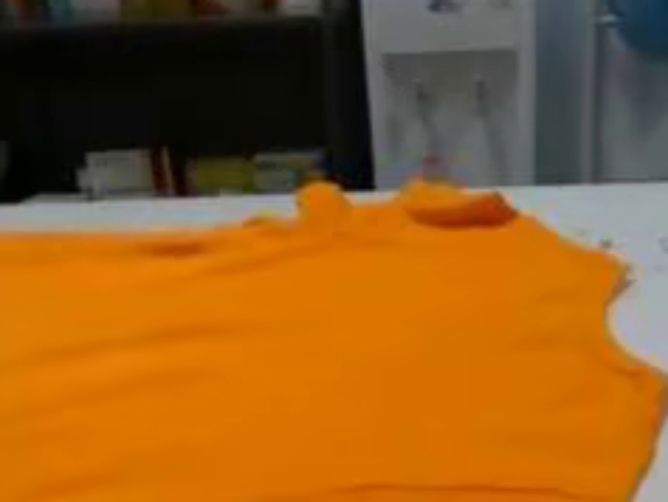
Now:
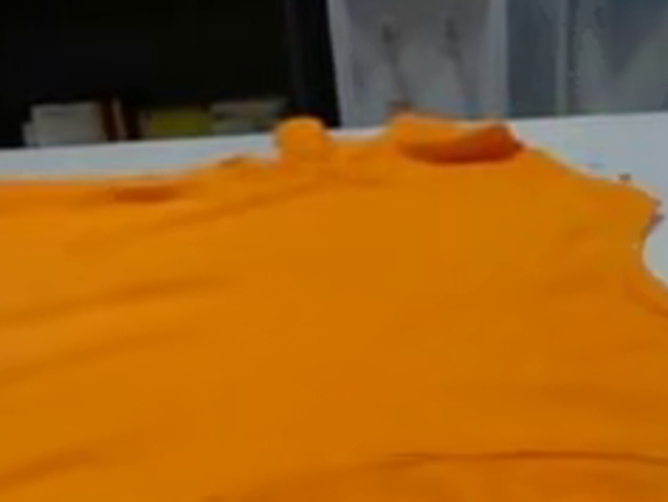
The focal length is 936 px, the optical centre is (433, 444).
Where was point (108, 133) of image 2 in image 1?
[156, 180]
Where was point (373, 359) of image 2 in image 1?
[357, 402]
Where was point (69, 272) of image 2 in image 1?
[104, 317]
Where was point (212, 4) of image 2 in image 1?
[259, 61]
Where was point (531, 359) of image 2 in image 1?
[491, 407]
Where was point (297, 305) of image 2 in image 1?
[298, 353]
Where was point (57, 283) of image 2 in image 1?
[94, 327]
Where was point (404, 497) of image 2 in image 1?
out of view
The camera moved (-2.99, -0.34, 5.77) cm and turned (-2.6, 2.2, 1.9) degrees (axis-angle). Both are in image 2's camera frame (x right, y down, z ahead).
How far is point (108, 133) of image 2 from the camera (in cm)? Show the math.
Match in image 1: (156, 180)
Lens distortion: small
Corrected for the turn = (156, 180) rotated by (2.6, -2.2, -1.9) degrees = (103, 140)
Disparity in y = 140 - 133 = 7 px, too small to triangulate
Depth: about 187.9 cm
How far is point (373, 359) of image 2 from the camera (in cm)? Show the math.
Match in image 1: (357, 402)
Lens distortion: small
Corrected for the turn = (357, 402) rotated by (2.6, -2.2, -1.9) degrees = (318, 362)
Disparity in x = 318 - 373 = -55 px
Pixels from centre = 318 - 433 = -115 px
Depth = (focal length * move right - pixels from centre * move ahead) / disparity = (936 * (-2.99) - (-115) * 5.77) / (-55) = (-2798.64 - (-663.55)) / (-55) = -2135.09 / (-55) = 38.8 cm
